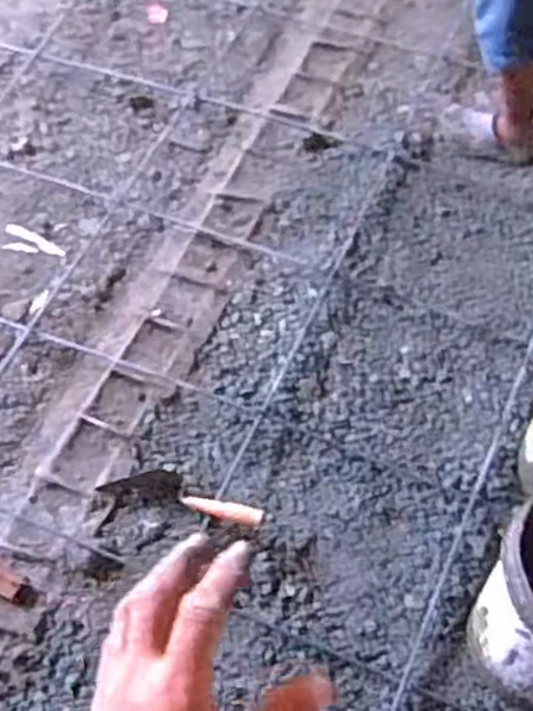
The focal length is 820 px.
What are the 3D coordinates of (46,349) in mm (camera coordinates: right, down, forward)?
(-476, -5, 1785)

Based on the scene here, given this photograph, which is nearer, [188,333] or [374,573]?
[374,573]

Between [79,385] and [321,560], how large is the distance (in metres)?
0.63

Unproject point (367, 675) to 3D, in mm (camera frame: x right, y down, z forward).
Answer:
(181, 573, 1394)

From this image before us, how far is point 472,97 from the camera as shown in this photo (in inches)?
86.31

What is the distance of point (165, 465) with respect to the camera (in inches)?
63.80

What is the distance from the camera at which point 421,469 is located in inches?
64.89

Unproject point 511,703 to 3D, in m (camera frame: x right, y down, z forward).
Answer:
(0.436, 0.618, 1.381)

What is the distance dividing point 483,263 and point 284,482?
71.8 cm

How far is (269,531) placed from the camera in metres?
1.55

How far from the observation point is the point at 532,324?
1832mm

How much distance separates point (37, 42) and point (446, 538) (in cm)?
171.6

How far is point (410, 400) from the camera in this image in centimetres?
174.2

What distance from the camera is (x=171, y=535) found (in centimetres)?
153.6

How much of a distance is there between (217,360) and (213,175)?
0.53 metres

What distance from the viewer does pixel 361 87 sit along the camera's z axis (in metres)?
2.24

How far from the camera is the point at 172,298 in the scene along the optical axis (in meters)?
1.88

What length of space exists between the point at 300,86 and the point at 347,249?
20.77 inches

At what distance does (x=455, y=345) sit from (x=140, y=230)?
0.77 metres
